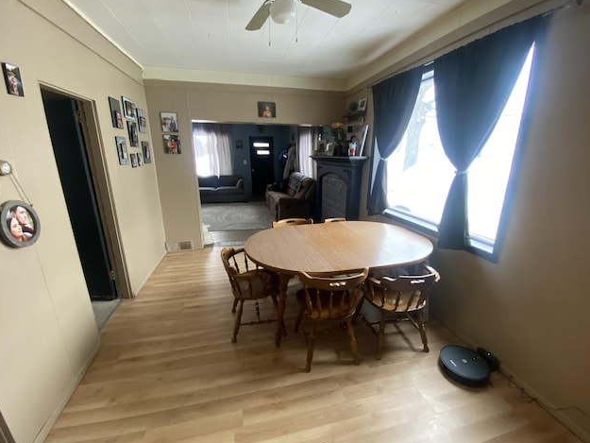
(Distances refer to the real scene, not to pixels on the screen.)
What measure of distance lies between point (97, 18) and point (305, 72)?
235 cm

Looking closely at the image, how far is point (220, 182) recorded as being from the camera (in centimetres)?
785

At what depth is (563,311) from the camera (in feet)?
4.56

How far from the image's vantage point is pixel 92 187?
2363 mm

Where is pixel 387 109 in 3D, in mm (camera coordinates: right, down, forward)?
(1071, -1298, 2848)

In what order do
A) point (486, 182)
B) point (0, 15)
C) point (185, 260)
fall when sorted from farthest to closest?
1. point (185, 260)
2. point (486, 182)
3. point (0, 15)

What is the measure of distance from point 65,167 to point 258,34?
2.19 meters

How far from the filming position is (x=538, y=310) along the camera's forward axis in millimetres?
1510

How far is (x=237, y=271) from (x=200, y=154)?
677cm

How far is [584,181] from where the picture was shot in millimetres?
1273

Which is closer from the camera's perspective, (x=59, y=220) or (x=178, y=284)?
(x=59, y=220)

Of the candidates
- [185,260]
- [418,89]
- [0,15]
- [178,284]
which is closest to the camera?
[0,15]

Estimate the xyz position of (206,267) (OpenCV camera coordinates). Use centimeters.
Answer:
(-121, 63, 339)

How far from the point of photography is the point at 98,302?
2.63 meters

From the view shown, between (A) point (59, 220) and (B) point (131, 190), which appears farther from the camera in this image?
(B) point (131, 190)

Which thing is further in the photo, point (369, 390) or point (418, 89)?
point (418, 89)

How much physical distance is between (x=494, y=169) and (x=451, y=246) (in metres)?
0.65

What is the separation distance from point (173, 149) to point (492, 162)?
377 cm

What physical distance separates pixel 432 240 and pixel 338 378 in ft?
4.86

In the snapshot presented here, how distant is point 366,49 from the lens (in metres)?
2.74

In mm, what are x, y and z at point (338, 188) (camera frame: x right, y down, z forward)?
(705, -534, 4003)

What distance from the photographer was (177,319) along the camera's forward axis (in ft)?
7.65

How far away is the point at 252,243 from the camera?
2116 mm
